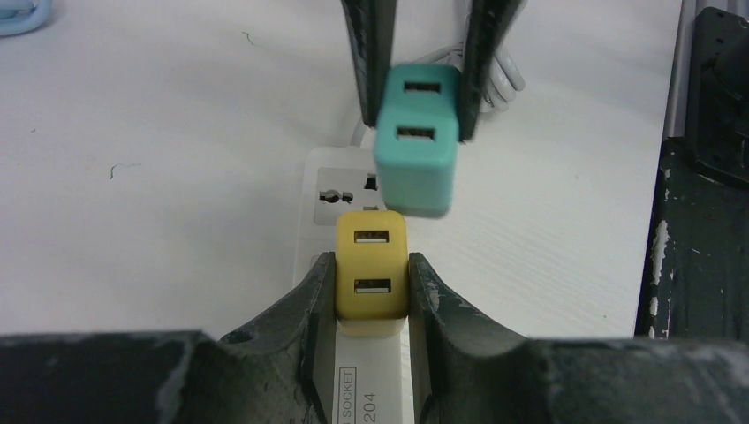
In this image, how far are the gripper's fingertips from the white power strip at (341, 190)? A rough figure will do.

approx. 6 centimeters

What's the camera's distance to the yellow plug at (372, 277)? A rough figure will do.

approx. 13 centimeters

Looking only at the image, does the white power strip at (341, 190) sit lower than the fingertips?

no

